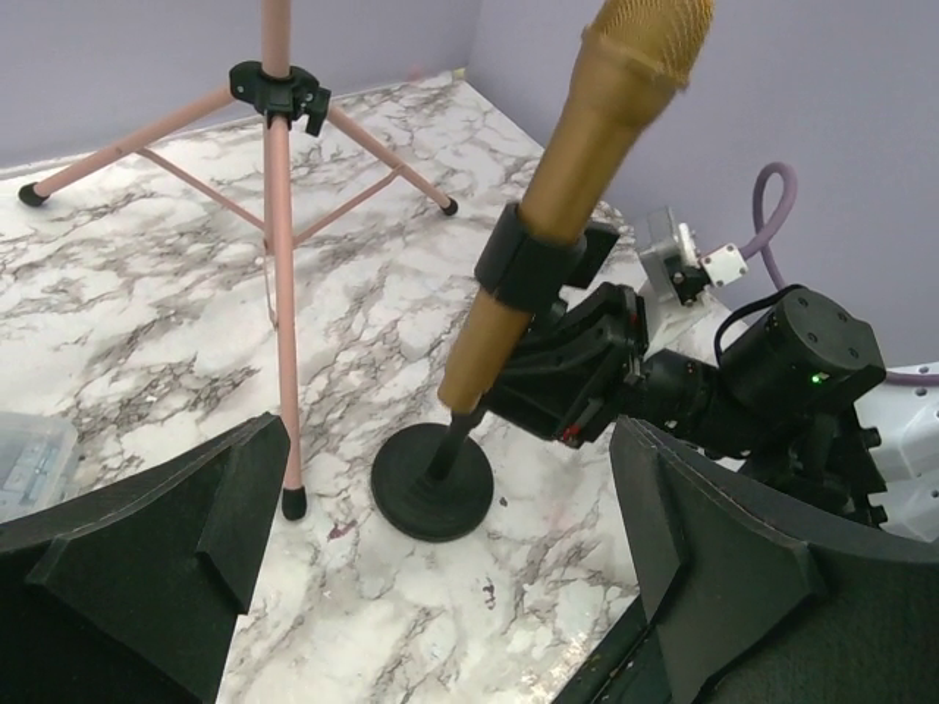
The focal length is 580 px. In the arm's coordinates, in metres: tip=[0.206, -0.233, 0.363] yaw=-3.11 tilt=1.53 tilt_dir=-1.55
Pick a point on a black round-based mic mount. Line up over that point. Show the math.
Black round-based mic mount: pixel (432, 475)
Where the gripper would land: (335, 668)
Error right in the image ≈ 0.059 m
Error up in the image ≈ 0.145 m
Image right, in the arm's axes = (cos(yaw), sin(yaw)) = (cos(-3.11), sin(-3.11)) = (-1.000, -0.032)
Image up, in the arm's axes = (-sin(yaw), cos(yaw)) = (0.032, -1.000)
Move = error right × image right + error up × image up = 0.059 × (-1.000, -0.032) + 0.145 × (0.032, -1.000) = (-0.054, -0.147) m
New position = tip + move = (0.206, -0.233) + (-0.054, -0.147) = (0.152, -0.380) m
Length of the move = √((-0.054)² + (-0.147)²) = 0.157 m
Lined up already (within 0.02 m)? 0.157 ≥ 0.02, so no
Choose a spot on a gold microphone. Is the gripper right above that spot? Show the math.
Gold microphone: pixel (640, 47)
Where the gripper would land: (335, 668)
Error right in the image ≈ 0.054 m
Error up in the image ≈ 0.135 m
Image right, in the arm's axes = (cos(yaw), sin(yaw)) = (cos(-3.11), sin(-3.11)) = (-1.000, -0.032)
Image up, in the arm's axes = (-sin(yaw), cos(yaw)) = (0.032, -1.000)
Move = error right × image right + error up × image up = 0.054 × (-1.000, -0.032) + 0.135 × (0.032, -1.000) = (-0.050, -0.137) m
New position = tip + move = (0.206, -0.233) + (-0.050, -0.137) = (0.156, -0.370) m
Length of the move = √((-0.050)² + (-0.137)²) = 0.146 m
Lined up (within 0.02 m)? 0.146 ≥ 0.02, so no
